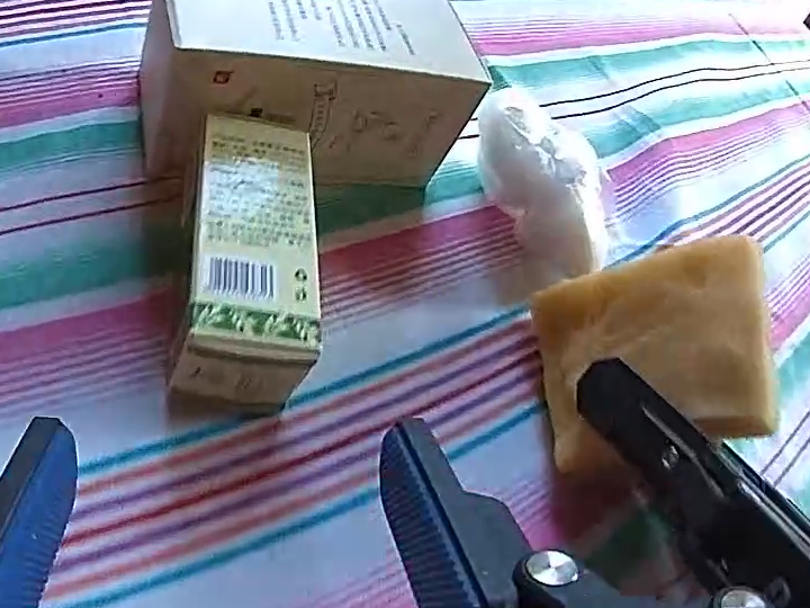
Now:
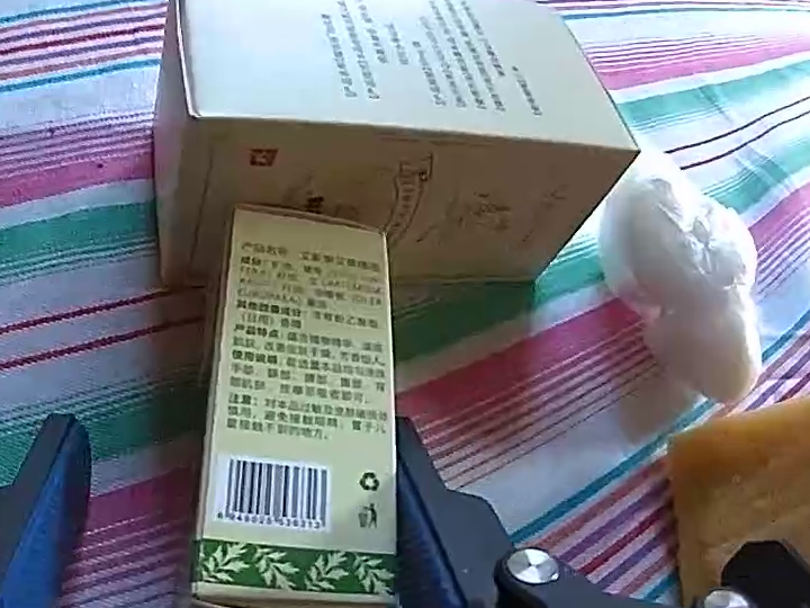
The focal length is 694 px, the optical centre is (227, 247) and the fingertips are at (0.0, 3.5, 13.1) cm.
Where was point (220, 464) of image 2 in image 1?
[204, 260]
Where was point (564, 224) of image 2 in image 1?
[440, 140]
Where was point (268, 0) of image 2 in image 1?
out of view
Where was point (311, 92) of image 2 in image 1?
[255, 35]
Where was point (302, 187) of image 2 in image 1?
[248, 99]
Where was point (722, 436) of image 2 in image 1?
[571, 290]
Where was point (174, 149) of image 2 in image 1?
[161, 74]
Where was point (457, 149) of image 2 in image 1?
[354, 76]
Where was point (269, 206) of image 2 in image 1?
[227, 112]
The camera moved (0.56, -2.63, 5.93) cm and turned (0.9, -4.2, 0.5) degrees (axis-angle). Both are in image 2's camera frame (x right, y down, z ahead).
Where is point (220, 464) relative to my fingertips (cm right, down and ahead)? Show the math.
Same point in image 1: (204, 260)
Lens distortion: small
Corrected for the turn = (204, 260) rotated by (-0.9, 4.2, -0.5) degrees = (255, 271)
Disparity in y = 271 − 464 = -193 px
Pixels from centre = 271 − 247 = 24 px
Depth = (focal length × move down − pixels from centre × move ahead) ÷ disparity = (694 × (-2.63) − 24 × 5.93) ÷ (-193) = (-1825.22 − 142.32) ÷ (-193) = -1967.54 ÷ (-193) = 10.2 cm
Right of the camera = (x − centre x) × depth ÷ focal length = (220 − 227) × 10.2 ÷ 694 = -0.1 cm
Down from the camera = (y − centre y) × depth ÷ focal length = (464 − 247) × 10.2 ÷ 694 = 3.2 cm
Offset = (right, down, depth) − fingertips = (-0.1, 3.2, 10.2) − (0.0, 3.5, 13.1) = (-0.1, -0.3, -2.9) cm
Would the fingertips close on that exact spot? maybe
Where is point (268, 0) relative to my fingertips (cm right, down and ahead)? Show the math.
Same point in image 1: out of view, so can't triangulate
Estimated depth ≈ 13.0 cm
Right of the camera ≈ 0.8 cm
Down from the camera ≈ -4.8 cm
Offset = (right, down, depth) − fingertips = (0.8, -4.8, 13.0) − (0.0, 3.5, 13.1) = (0.8, -8.3, -0.1) cm
Would the fingertips close on that exact spot? no
